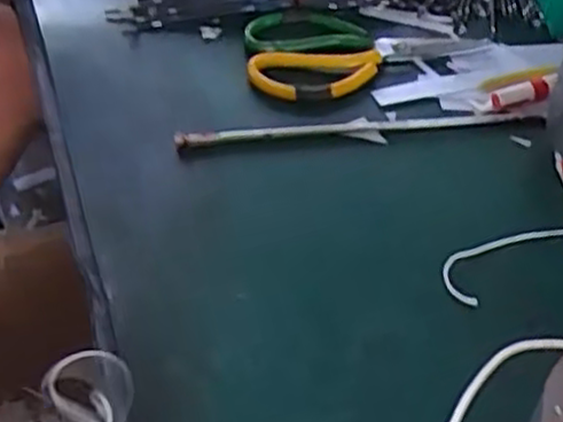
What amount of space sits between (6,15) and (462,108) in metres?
0.673

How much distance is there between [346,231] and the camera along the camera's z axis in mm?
487

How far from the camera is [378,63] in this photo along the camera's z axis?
0.605 meters

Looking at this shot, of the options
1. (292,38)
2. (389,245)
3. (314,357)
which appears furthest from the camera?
(292,38)

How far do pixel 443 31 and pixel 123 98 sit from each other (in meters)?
0.264

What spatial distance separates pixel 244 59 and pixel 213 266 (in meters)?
0.220

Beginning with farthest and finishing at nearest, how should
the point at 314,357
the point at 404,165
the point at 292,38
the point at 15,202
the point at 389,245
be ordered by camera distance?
1. the point at 15,202
2. the point at 292,38
3. the point at 404,165
4. the point at 389,245
5. the point at 314,357

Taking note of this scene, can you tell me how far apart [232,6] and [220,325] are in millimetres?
313

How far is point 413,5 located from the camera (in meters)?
0.669

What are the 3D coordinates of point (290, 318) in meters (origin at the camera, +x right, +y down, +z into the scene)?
(0.005, 0.058, 0.438)

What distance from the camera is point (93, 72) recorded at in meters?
0.594

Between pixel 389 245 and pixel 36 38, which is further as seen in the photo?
pixel 36 38

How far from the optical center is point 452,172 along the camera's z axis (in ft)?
1.744

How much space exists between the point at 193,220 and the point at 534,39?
344 millimetres

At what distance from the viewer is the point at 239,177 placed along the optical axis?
525 mm

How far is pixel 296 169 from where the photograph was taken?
532 mm

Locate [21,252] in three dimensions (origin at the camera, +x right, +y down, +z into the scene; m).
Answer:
(-0.283, 0.045, 0.891)

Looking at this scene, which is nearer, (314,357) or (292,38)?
(314,357)

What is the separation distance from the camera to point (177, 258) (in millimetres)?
465

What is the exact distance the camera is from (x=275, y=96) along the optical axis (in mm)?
578

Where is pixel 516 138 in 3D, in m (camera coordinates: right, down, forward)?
(0.168, -0.052, 0.560)

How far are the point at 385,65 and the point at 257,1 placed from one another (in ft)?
0.401

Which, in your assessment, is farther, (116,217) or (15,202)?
(15,202)
